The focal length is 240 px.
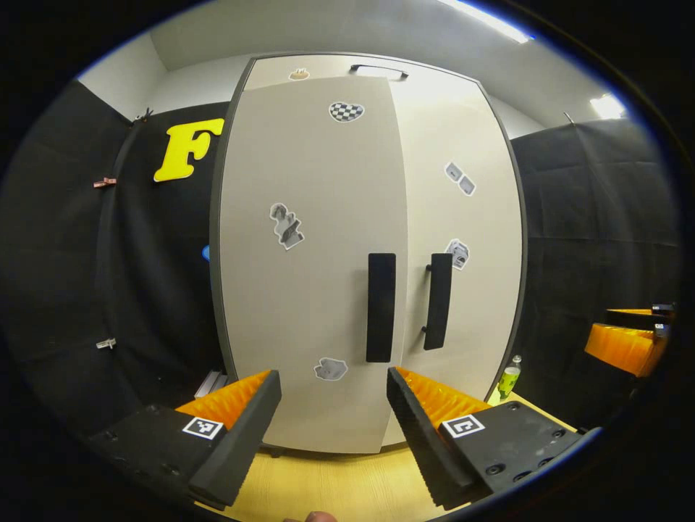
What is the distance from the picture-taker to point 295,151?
279mm

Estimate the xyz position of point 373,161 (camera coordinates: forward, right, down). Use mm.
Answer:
(279, 37, -149)

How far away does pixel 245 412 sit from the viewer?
3.27 inches

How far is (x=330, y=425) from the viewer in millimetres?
309

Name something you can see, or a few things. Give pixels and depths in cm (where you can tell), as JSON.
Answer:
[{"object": "small green bottle", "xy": [510, 377]}, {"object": "tall beige shoe cabinet", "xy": [304, 290], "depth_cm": 29.4}]

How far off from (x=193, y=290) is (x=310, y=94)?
2.682 feet

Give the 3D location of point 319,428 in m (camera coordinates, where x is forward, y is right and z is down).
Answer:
(0.309, -0.043, 0.341)

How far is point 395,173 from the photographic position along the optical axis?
0.282 m

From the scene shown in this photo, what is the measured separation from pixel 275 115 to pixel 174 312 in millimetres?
853

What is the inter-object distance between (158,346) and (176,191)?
2.370ft

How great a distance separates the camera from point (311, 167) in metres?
0.281

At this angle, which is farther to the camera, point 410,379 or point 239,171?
point 239,171

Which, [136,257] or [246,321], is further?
[136,257]

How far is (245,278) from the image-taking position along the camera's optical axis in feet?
0.963

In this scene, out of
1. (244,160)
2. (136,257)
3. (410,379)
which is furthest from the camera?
(136,257)

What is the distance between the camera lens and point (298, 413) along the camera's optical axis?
0.306m

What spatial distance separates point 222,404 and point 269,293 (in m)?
0.216

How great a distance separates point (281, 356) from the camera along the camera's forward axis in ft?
0.984
